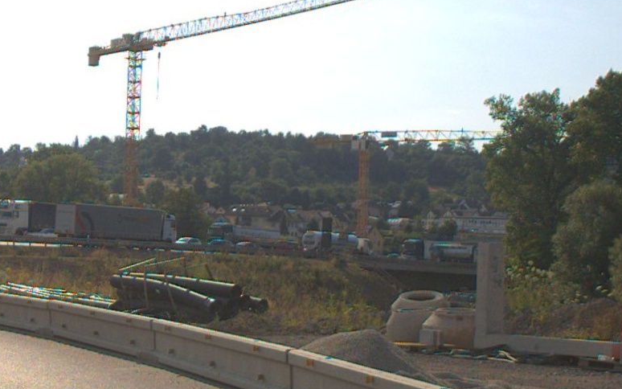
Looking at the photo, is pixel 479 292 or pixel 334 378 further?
pixel 479 292

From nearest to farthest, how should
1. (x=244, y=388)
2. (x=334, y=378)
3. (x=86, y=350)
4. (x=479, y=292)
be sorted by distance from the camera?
(x=334, y=378)
(x=244, y=388)
(x=86, y=350)
(x=479, y=292)

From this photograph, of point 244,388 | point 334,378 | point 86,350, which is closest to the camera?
point 334,378

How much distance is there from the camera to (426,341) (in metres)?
24.0

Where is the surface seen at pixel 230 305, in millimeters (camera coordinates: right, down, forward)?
(-2012, 2647, 32346)

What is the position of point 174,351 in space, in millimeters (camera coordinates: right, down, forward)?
(-1604, 1782, 15297)

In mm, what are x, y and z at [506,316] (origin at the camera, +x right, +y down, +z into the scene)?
(3804, 2294, 26121)

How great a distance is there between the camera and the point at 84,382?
44.9 ft

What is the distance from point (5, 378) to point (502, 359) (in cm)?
1011

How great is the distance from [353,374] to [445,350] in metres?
12.9

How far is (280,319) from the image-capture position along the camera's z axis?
105 ft

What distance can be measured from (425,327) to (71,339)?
8.38m

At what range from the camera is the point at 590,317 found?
961 inches

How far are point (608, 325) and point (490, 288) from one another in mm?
2073

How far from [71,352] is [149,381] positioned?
3.41m

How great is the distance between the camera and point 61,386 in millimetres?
13416

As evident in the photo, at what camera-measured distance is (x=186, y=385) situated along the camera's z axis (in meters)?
13.6

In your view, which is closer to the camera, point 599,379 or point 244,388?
point 244,388

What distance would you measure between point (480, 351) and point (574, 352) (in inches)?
69.6

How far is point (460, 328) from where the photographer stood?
24.9 metres

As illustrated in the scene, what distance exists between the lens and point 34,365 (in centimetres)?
1538

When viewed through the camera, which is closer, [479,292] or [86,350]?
[86,350]

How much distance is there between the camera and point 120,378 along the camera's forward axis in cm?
1414
